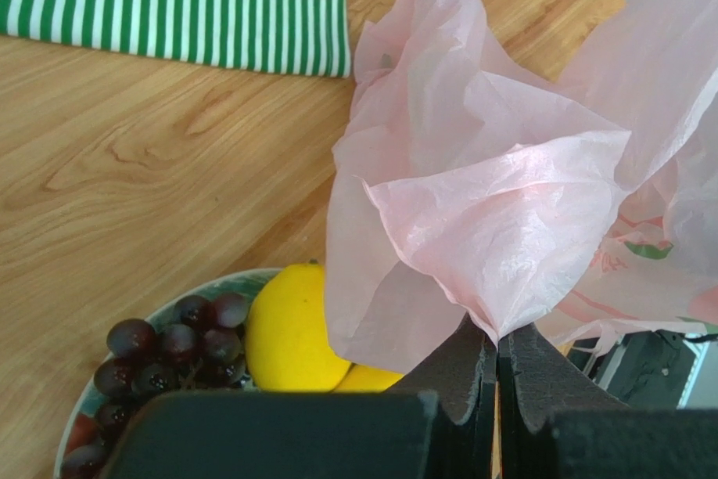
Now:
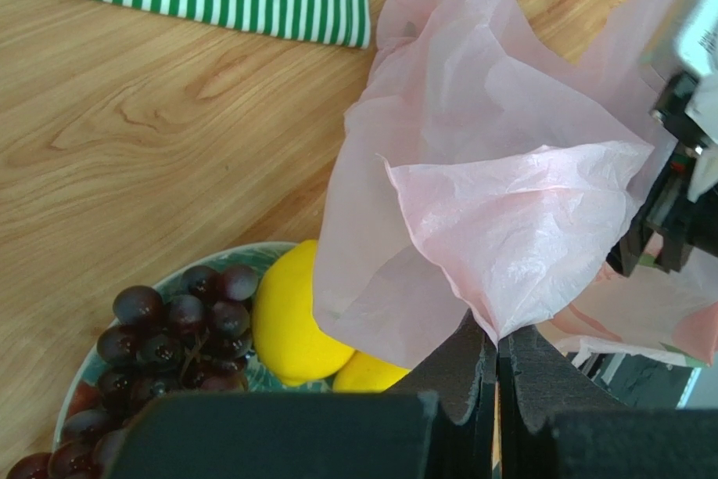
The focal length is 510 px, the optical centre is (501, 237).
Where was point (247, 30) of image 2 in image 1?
[231, 66]
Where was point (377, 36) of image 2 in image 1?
[355, 68]
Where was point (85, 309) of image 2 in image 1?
[82, 343]
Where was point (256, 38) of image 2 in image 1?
[241, 74]
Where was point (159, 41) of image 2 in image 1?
[146, 83]
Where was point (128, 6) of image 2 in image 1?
[116, 51]
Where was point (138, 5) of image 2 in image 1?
[126, 49]
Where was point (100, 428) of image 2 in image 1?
[99, 461]
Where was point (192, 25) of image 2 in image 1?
[178, 65]
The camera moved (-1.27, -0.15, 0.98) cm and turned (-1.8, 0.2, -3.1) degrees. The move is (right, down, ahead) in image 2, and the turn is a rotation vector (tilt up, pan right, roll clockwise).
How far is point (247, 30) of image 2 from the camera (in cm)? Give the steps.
Same point in image 1: (231, 66)
Lens distortion: small
Without the rotation = (231, 66) rotated by (1.8, -0.2, 3.1) degrees = (236, 33)
Shift in x = 236 - 247 = -11 px
Pixels from centre = 236 - 501 = -265 px
Depth = (focal length * move right - pixels from centre * move ahead) / shift = (510 * (-1.27) - (-265) * 0.98) / (-11) = (-647.7 - (-259.7)) / (-11) = -388 / (-11) = 35.3 cm
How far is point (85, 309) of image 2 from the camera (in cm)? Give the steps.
Same point in image 1: (82, 343)
Lens distortion: small
Without the rotation = (82, 343) rotated by (1.8, -0.2, 3.1) degrees = (77, 304)
Shift in x = 77 - 85 = -8 px, too small to triangulate
Estimated depth ~ 28.6 cm
